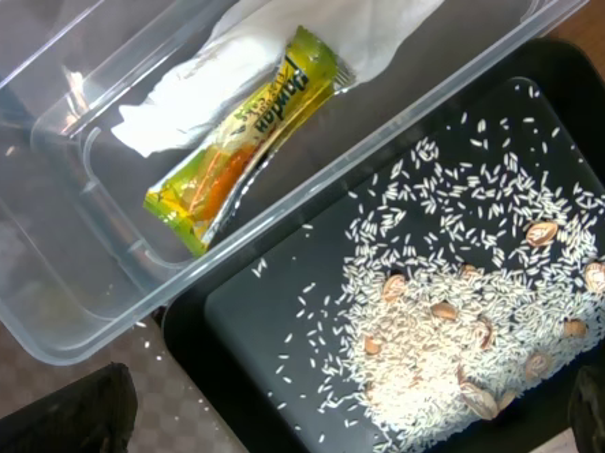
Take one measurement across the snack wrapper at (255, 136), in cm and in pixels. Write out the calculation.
Real size ≈ 13.3 cm
Endpoints: (171, 227), (333, 53)
Apparent size = sqrt((333 - 171)^2 + (227 - 53)^2) = 238 px
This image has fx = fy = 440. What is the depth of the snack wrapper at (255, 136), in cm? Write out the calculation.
Distance = focal length * real size / apparent size = 440 * 13.3 / 238 = 24.6 cm
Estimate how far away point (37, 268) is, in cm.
20.2
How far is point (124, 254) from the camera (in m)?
0.27
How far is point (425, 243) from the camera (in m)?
0.27
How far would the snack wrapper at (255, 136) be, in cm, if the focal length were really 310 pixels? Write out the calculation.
Distance = focal length * real size / apparent size = 310 * 13.3 / 238 = 17.3 cm
